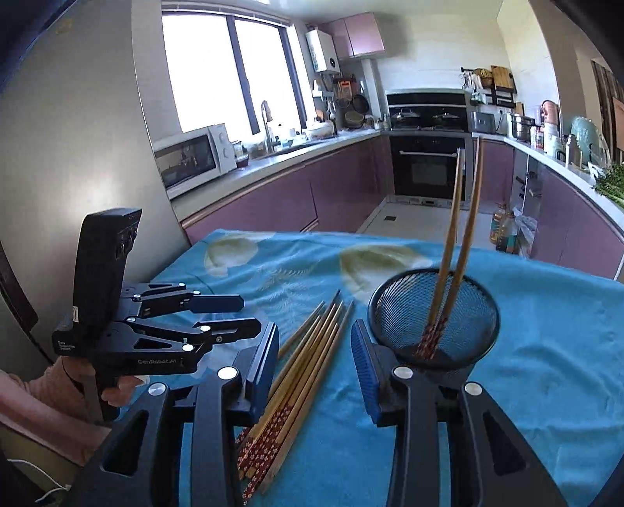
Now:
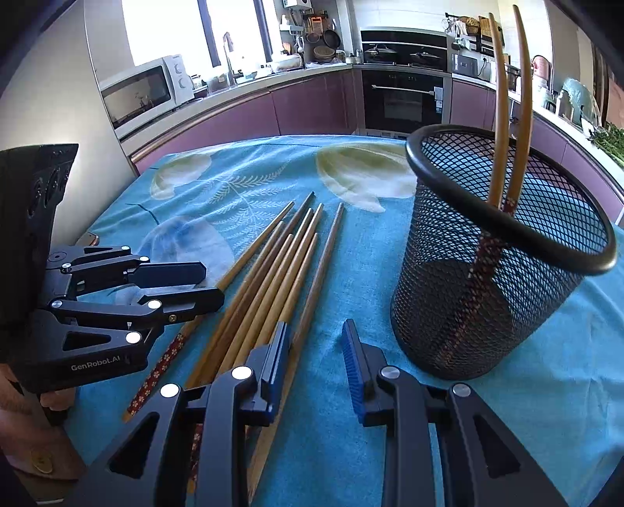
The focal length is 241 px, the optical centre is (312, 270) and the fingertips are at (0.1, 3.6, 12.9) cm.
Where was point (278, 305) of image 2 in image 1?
[307, 373]
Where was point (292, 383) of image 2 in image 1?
[306, 417]
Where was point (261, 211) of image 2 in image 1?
[297, 302]
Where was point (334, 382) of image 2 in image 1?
[338, 417]
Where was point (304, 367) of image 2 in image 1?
[316, 407]
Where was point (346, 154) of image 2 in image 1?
[362, 256]
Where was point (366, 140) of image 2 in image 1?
[378, 241]
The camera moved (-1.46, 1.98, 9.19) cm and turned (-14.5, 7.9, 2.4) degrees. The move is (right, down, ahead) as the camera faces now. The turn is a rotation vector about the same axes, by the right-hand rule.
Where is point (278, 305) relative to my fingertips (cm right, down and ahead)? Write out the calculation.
In image 1: (307, 373)
Lens distortion: small
With the camera's turn undone = (307, 373) rotated by (14.5, -7.9, -2.4) degrees = (278, 308)
Shift in y = 308 - 305 = 3 px, too small to triangulate
Depth ≈ 14.3 cm
Right of the camera = (x - centre x) · depth / focal length = (278 - 312) · 14.3 / 241 = -2.0 cm
Down from the camera = (y - centre y) · depth / focal length = (305 - 270) · 14.3 / 241 = 2.1 cm
Offset = (right, down, depth) - fingertips = (-2.0, 2.1, 14.3) - (0.1, 3.6, 12.9) = (-2.1, -1.5, 1.4) cm
If I closed now, would that point be between the fingertips? no
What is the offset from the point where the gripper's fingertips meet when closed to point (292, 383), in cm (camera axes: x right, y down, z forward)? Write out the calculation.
In image 1: (306, 417)
Lens distortion: too large to triangulate
Depth ≈ 11.5 cm
Right of the camera ≈ -1.1 cm
Down from the camera ≈ 5.9 cm
Offset = (right, down, depth) - fingertips = (-1.1, 5.9, 11.5) - (0.1, 3.6, 12.9) = (-1.2, 2.3, -1.4) cm
If I closed now, would that point be between the fingertips? maybe
